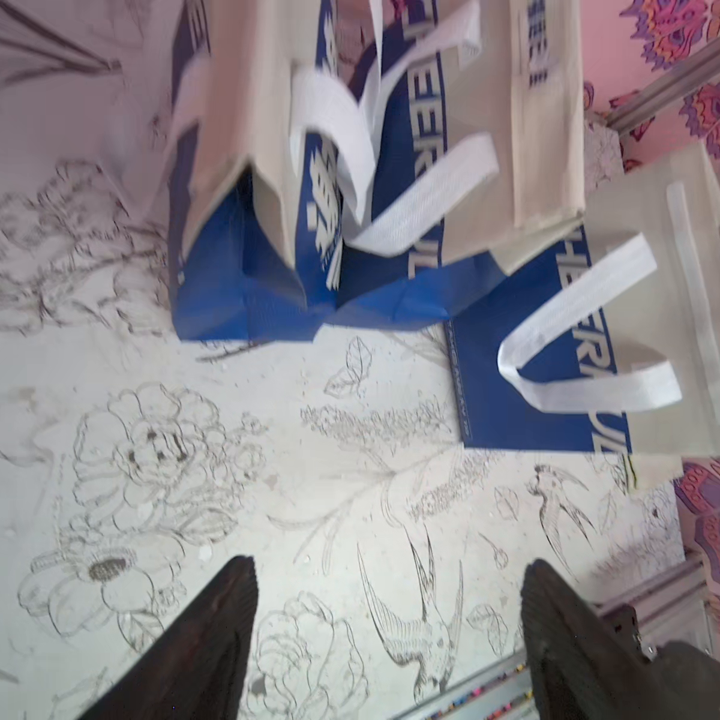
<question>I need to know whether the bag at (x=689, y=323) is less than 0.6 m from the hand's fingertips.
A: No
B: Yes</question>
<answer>B: Yes</answer>
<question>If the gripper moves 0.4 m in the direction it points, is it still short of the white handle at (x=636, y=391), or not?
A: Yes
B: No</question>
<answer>B: No</answer>
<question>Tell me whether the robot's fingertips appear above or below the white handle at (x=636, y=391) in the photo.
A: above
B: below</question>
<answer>B: below</answer>
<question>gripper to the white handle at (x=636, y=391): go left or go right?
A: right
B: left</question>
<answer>A: right</answer>
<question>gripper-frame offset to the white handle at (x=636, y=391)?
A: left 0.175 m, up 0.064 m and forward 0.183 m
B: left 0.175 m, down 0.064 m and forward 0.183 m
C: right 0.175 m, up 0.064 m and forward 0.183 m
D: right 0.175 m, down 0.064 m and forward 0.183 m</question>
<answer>D: right 0.175 m, down 0.064 m and forward 0.183 m</answer>
